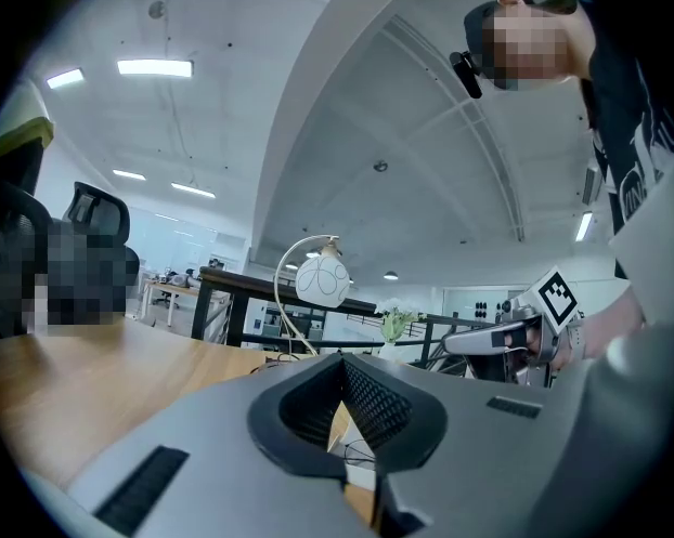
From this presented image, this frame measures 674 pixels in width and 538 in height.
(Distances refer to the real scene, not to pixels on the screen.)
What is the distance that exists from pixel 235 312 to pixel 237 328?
2.61 inches

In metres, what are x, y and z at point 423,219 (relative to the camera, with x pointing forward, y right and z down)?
(3.500, 2.033, -1.192)

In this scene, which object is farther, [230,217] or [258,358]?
[230,217]

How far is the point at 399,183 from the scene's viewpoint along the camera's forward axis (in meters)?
2.738

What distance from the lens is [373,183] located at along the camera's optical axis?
2869mm

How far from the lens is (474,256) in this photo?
4.084 metres

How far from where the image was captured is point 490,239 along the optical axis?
3.394 m

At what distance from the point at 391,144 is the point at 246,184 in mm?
3270

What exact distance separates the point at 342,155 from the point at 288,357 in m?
2.903

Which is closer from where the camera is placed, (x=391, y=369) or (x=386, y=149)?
(x=391, y=369)

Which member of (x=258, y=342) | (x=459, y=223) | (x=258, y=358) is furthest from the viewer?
(x=459, y=223)

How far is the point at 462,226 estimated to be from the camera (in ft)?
10.946

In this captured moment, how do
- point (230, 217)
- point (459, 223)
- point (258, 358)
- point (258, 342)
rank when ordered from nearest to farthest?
point (258, 358) < point (258, 342) < point (459, 223) < point (230, 217)

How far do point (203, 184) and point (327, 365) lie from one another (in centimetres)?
530.1

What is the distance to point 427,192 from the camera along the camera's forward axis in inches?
109.02

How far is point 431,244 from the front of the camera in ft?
14.091

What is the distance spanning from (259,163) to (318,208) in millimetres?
1645

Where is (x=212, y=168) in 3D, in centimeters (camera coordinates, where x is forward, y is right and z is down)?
(293.0, -290.2, -237.6)

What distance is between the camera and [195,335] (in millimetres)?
474

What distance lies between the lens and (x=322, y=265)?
0.354 metres

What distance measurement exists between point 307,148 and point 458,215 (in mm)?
3412

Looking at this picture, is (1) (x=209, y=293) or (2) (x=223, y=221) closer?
(1) (x=209, y=293)

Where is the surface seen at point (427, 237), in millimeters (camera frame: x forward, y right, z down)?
(4089, 2482, -876)
